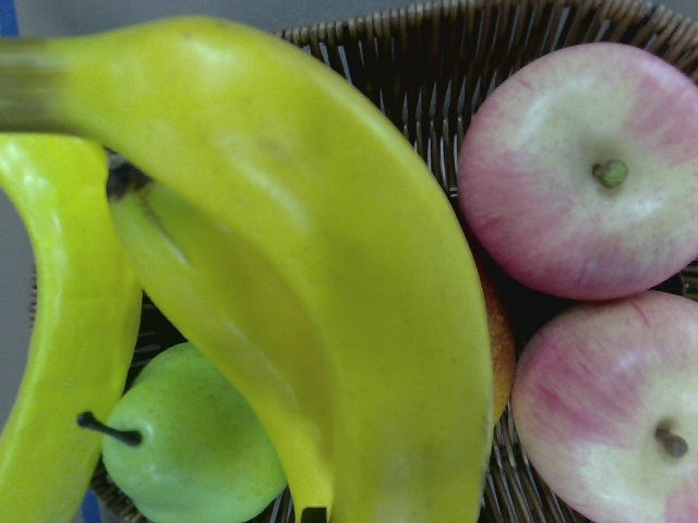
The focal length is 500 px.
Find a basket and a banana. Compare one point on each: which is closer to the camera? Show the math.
Basket: pixel (428, 60), depth ≈ 19.6 cm
Banana: pixel (265, 142), depth ≈ 8.8 cm
Depths: 8.8 < 19.6
Answer: banana
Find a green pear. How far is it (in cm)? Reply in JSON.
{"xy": [188, 449], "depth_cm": 16.7}
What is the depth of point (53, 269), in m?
0.17
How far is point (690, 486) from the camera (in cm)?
15.3
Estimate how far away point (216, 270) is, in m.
0.13
